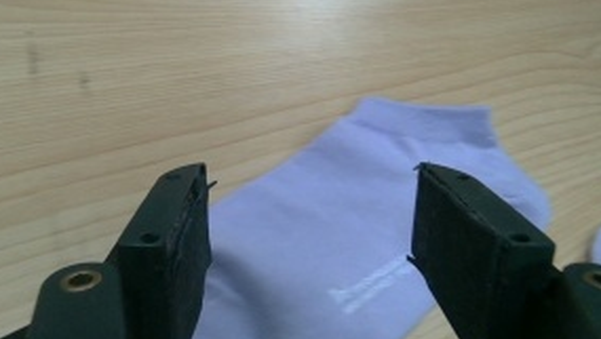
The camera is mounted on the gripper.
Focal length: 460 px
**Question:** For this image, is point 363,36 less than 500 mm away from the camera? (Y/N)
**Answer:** Y

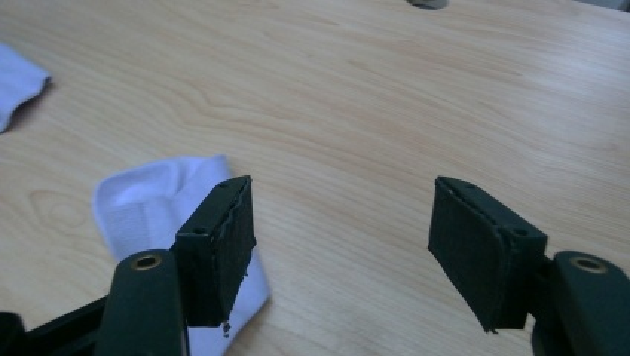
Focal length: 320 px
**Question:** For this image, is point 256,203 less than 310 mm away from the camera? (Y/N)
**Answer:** Y

